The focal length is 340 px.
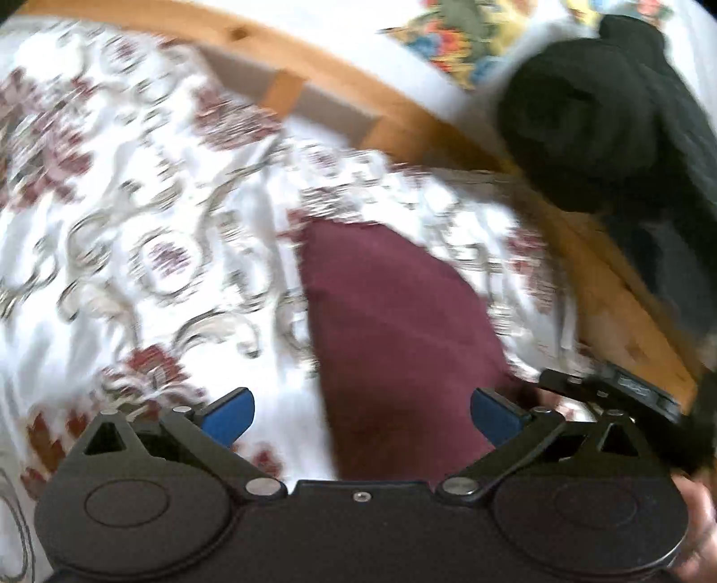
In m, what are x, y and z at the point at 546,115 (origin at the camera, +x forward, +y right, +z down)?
(0.342, 0.247, -0.258)

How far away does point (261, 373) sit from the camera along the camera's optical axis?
0.233 meters

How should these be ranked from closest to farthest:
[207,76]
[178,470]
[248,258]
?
[178,470]
[248,258]
[207,76]

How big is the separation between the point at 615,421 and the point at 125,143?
0.432 m

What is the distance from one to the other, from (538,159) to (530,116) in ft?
0.210

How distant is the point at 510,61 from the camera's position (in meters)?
0.516

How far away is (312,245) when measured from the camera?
0.316 m

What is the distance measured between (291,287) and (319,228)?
8.2cm

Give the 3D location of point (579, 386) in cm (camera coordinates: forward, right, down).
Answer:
(22.0, 17.2, 6.0)

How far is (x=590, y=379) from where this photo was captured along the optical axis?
0.210 meters

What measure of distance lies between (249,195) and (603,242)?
0.607 meters

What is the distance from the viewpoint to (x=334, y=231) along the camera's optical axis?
1.129 ft

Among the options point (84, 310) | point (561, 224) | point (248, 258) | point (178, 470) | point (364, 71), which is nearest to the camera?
point (178, 470)

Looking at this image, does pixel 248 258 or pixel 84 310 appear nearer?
pixel 84 310

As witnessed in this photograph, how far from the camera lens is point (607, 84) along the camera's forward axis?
10.98 inches

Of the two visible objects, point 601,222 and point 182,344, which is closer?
point 182,344

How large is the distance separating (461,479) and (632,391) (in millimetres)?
208

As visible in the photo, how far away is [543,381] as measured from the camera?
24.7 cm

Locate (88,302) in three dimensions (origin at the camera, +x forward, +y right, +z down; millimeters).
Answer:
(176, -190, -6)

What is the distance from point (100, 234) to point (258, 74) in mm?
351

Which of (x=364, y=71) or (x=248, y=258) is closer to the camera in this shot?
(x=248, y=258)

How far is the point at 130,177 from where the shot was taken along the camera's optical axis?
253 millimetres

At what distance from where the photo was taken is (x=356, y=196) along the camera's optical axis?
437mm
